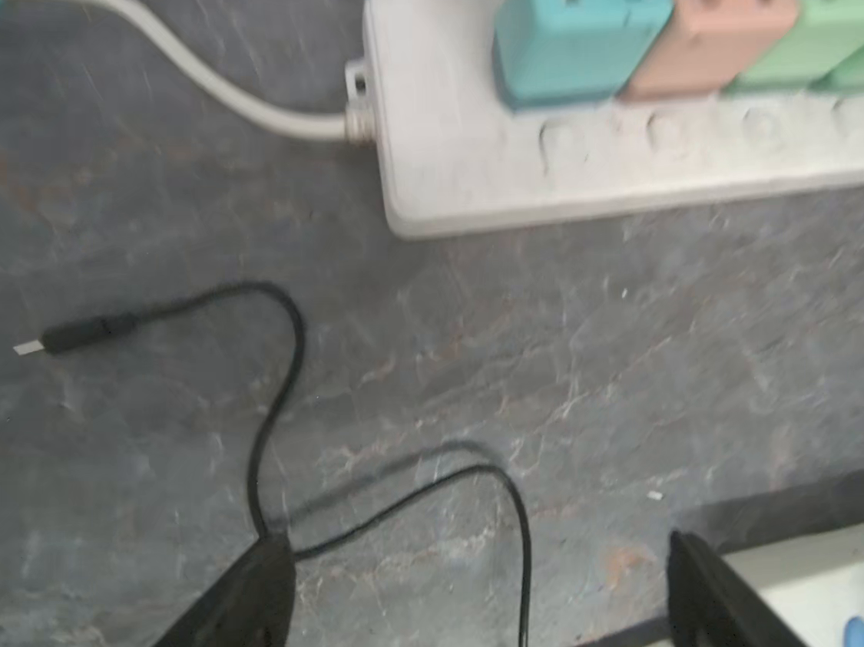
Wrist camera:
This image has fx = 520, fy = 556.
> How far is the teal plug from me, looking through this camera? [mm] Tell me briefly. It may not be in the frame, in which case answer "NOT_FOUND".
Around 133 millimeters.
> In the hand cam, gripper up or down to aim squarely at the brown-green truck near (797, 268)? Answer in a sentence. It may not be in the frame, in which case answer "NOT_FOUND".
NOT_FOUND
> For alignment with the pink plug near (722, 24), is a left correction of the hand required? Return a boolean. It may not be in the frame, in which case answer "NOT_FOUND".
False
